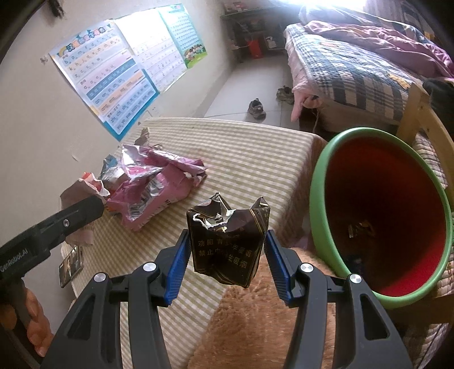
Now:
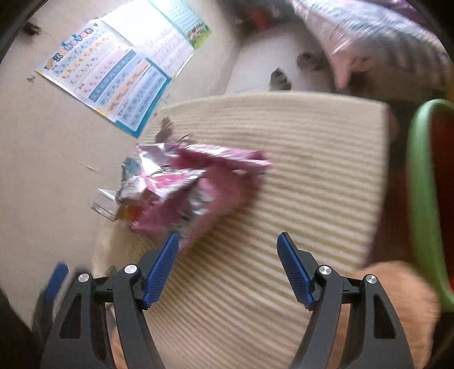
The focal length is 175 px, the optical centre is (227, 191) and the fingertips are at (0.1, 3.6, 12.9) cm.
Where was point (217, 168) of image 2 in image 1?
[171, 168]
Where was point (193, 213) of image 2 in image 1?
[149, 195]
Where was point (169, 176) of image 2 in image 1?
[139, 168]
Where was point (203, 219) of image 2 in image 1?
[154, 199]
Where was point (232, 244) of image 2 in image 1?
[173, 225]
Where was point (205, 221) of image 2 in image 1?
[157, 202]
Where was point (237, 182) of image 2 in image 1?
[183, 180]
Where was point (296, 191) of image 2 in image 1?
[223, 191]
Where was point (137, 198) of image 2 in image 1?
[114, 181]
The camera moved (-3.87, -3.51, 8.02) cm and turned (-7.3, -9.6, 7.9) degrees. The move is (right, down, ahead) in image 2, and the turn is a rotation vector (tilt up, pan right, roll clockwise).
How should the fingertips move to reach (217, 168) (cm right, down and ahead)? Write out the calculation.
Same point in image 1: (171, 168)
Lens distortion: too large to triangulate
Depth by eye: about 17.4 cm
Right of the camera = (x - centre x) * depth / focal length = (217 - 227) * 17.4 / 175 = -1.0 cm
Down from the camera = (y - centre y) * depth / focal length = (168 - 191) * 17.4 / 175 = -2.3 cm
Offset = (right, down, depth) - fingertips = (-1.0, -2.3, 17.4) - (0.1, 3.6, 12.9) = (-1.1, -5.9, 4.5) cm
Between the fingers? no
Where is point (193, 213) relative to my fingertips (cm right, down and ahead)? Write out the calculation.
Same point in image 1: (149, 195)
Lens distortion: small
Without the rotation = (149, 195) rotated by (7.3, 9.6, -7.9) degrees = (182, 181)
Disparity in y = 181 - 213 = -32 px
Pixels from centre = 181 - 191 = -10 px
Depth = (focal length * move down - pixels from centre * move ahead) / disparity = (175 * (-3.51) - (-10) * 8.02) / (-32) = (-614.25 - (-80.2)) / (-32) = -534.05 / (-32) = 16.7 cm
Right of the camera = (x - centre x) * depth / focal length = (193 - 227) * 16.7 / 175 = -3.2 cm
Down from the camera = (y - centre y) * depth / focal length = (213 - 191) * 16.7 / 175 = 2.1 cm
Offset = (right, down, depth) - fingertips = (-3.2, 2.1, 16.7) - (0.1, 3.6, 12.9) = (-3.3, -1.5, 3.8) cm
Between the fingers? no
